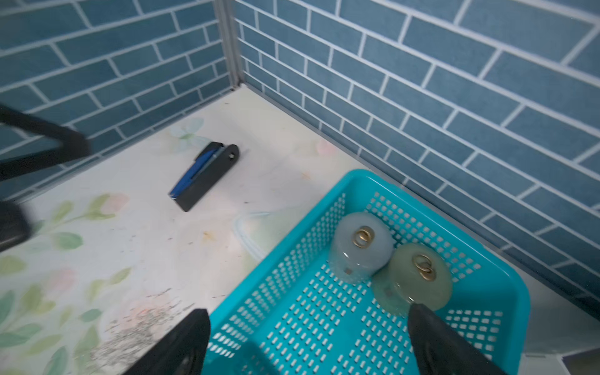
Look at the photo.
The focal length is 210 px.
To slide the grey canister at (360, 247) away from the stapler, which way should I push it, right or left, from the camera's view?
right

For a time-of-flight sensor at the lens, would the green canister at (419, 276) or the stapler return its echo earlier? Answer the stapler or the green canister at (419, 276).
the green canister

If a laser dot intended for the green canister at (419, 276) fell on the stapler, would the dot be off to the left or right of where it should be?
left

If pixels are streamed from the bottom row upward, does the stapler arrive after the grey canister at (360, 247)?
yes

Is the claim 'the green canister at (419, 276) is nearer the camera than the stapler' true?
yes

